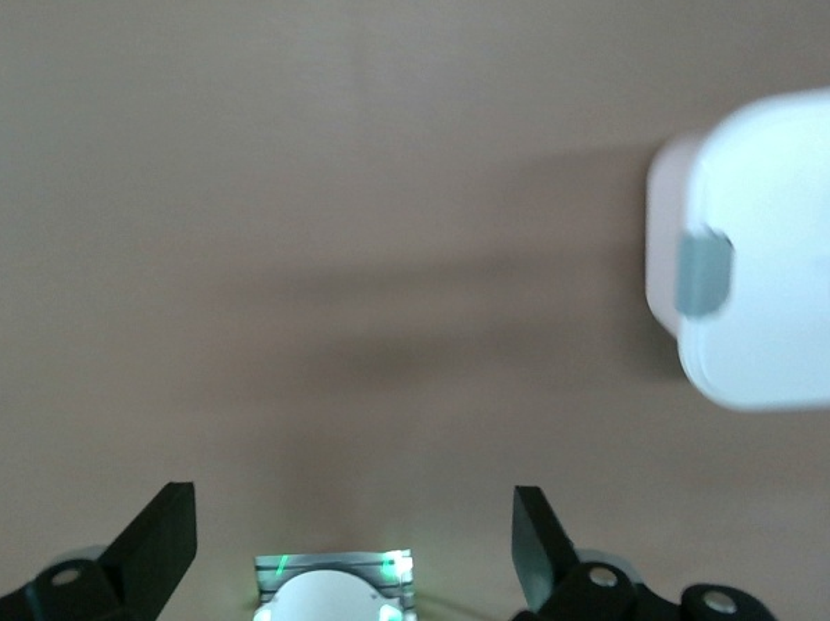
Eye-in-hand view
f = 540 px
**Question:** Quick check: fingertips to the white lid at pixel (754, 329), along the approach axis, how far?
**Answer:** 248 millimeters

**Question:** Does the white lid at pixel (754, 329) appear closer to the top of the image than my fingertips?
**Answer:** yes

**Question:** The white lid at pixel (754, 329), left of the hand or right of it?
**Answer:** right

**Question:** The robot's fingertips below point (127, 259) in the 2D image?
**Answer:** yes

